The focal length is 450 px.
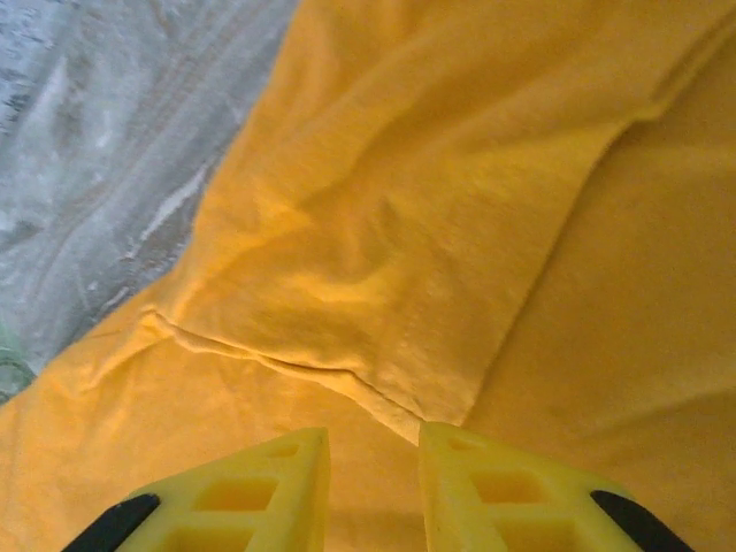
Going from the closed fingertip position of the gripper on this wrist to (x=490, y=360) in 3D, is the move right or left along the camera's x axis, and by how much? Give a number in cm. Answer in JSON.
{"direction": "right", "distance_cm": 2.9}

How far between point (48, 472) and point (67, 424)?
4.3 centimetres

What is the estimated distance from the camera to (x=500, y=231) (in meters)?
0.109

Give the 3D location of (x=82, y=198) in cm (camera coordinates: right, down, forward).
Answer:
(-14.1, -3.8, 21.8)

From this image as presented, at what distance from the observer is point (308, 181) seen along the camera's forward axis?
0.432 ft

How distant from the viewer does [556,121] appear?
0.100 meters

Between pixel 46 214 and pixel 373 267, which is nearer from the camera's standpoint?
pixel 373 267

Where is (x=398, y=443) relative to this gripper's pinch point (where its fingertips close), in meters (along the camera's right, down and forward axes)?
(0.007, 0.012, 0.035)

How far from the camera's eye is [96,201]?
0.212m

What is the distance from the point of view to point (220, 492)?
0.071 m

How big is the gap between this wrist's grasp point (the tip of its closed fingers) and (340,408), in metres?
0.048

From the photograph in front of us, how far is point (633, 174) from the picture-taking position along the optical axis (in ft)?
0.306

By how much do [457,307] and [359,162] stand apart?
49 millimetres

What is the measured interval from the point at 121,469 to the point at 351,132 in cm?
19.9

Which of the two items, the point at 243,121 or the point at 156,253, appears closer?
the point at 243,121

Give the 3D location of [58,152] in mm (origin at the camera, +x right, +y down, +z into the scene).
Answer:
(-160, -64, 229)

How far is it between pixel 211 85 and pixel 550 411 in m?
0.154

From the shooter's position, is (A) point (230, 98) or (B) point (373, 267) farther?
(A) point (230, 98)

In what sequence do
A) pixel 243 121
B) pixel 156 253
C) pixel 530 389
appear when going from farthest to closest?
1. pixel 156 253
2. pixel 243 121
3. pixel 530 389

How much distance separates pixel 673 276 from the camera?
3.54 inches

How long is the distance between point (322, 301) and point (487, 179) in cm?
5.9

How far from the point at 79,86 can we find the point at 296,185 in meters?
0.155

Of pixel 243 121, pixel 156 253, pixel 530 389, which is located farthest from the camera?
pixel 156 253

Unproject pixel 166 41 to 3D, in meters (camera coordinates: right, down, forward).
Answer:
(-0.080, -0.093, 0.175)

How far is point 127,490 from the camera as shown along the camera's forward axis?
21.4 centimetres

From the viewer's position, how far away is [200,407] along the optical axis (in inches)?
7.02

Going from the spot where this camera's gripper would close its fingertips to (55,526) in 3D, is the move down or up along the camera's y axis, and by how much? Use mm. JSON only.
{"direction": "down", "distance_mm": 111}
